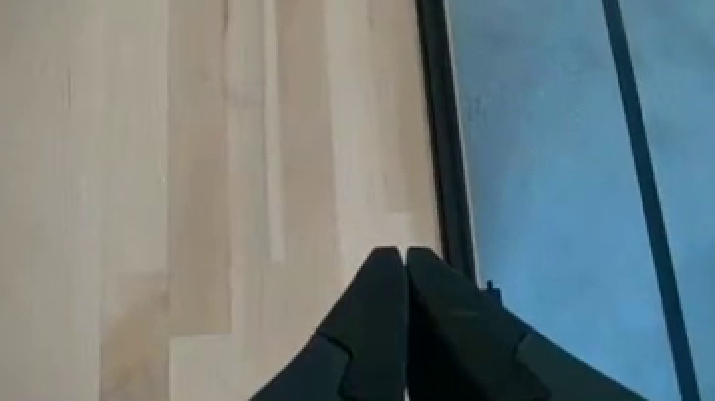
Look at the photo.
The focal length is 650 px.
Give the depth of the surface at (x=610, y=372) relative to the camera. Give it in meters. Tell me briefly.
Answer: 1.73 m or so.
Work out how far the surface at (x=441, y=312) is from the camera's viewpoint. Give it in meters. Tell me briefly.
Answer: Looks like 0.08 m.
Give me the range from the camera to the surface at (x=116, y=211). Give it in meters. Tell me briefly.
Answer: That's 0.48 m.
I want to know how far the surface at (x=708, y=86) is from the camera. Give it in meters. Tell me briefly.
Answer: Roughly 2.16 m from the viewpoint.
